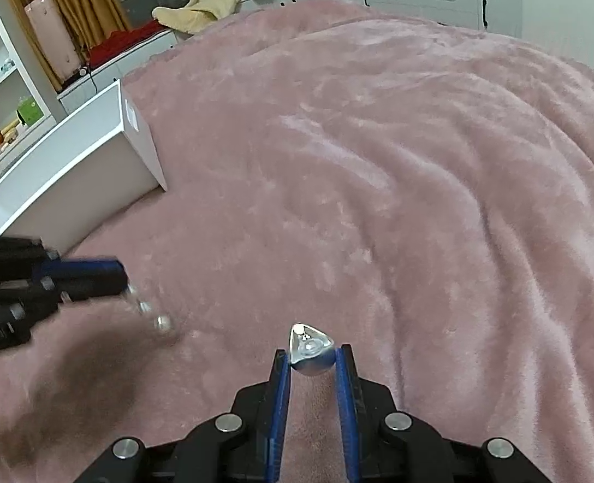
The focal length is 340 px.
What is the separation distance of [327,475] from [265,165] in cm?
26.9

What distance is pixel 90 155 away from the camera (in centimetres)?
29.5

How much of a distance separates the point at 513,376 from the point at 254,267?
0.178 meters

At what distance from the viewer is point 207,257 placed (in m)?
0.261

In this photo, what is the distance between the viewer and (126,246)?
312mm

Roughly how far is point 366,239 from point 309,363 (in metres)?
0.129

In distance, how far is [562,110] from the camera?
0.804 ft

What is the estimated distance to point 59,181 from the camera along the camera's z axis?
29.0cm

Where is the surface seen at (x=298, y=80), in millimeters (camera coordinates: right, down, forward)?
(0, -236, 451)

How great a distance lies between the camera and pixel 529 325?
0.465 ft

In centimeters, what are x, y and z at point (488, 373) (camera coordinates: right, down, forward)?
(9.4, 6.3, 13.5)

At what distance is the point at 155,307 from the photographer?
9.64 inches

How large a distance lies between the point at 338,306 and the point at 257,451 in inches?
5.18

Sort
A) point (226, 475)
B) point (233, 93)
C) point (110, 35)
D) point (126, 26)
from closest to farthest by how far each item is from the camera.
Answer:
point (226, 475) < point (233, 93) < point (110, 35) < point (126, 26)

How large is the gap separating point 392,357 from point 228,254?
0.473ft

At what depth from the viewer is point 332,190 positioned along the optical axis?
26.7 centimetres

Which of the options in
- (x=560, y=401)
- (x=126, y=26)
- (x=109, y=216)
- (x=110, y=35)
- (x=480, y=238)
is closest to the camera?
(x=560, y=401)

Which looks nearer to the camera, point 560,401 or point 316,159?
point 560,401

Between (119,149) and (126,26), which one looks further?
(126,26)

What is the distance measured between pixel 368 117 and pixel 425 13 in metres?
1.537

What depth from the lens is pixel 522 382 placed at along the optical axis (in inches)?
4.91

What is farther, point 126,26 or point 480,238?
point 126,26

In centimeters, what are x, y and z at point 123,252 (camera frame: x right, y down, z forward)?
(-17.6, 0.7, 30.6)
